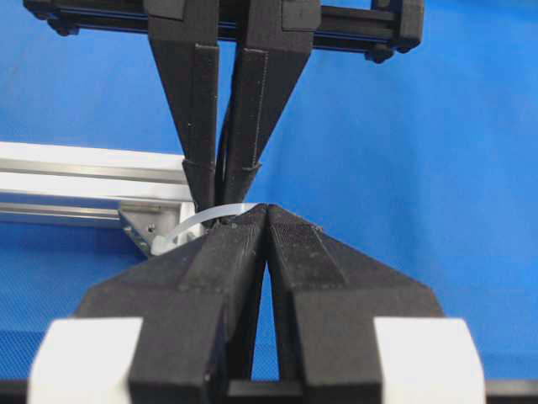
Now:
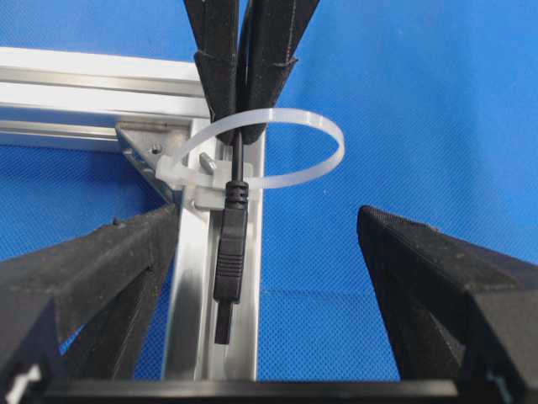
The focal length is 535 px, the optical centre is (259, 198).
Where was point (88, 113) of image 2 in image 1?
[96, 198]
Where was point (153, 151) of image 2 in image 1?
[149, 230]
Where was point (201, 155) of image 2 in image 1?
[188, 234]
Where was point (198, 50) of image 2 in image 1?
[185, 159]
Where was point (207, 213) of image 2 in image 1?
hidden
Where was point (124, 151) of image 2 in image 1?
[124, 228]
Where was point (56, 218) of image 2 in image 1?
[67, 284]
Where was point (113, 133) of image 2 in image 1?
[115, 213]
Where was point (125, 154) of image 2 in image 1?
[125, 230]
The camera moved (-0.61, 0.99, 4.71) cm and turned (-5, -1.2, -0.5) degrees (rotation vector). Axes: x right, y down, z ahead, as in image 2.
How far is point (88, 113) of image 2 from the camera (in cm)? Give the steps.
In image 1: (96, 198)
Lens distortion: small
Without the rotation = (96, 198) rotated by (5, 1.2, 0.5) degrees = (108, 150)
Shift in y = 150 - 113 = 37 px
Pixels from centre = 150 - 198 = -48 px
Depth = (focal length × move down - pixels from centre × move ahead) / shift = (535 × 0.99 - (-48) × 4.71) / 37 = (529.65 - (-226.08)) / 37 = 755.73 / 37 = 20.4 cm
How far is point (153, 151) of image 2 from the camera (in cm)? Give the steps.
In image 1: (149, 230)
Lens distortion: small
Without the rotation = (149, 230) rotated by (5, 1.2, 0.5) degrees = (161, 182)
Shift in y = 182 - 151 = 31 px
Pixels from centre = 182 - 198 = -16 px
Depth = (focal length × move down - pixels from centre × move ahead) / shift = (535 × 0.99 - (-16) × 4.71) / 31 = (529.65 - (-75.36)) / 31 = 605.01 / 31 = 19.5 cm
